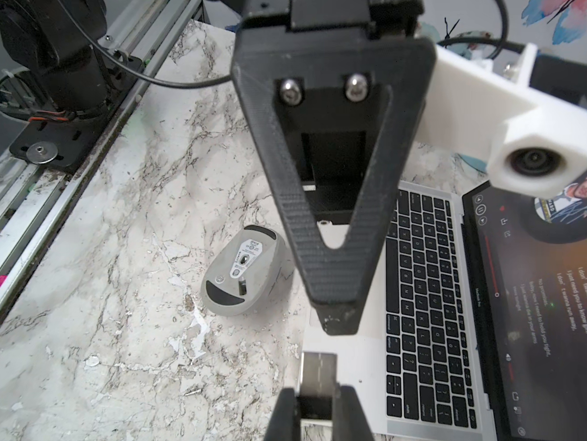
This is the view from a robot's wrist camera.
Suppose the robot spins its wrist half a turn around the camera's viewing axis. Would the laptop then appear left or right of the wireless mouse receiver?

Left

When pixel columns are numbered from the left, which object has the smaller column index, the wireless mouse receiver or the laptop?

The wireless mouse receiver

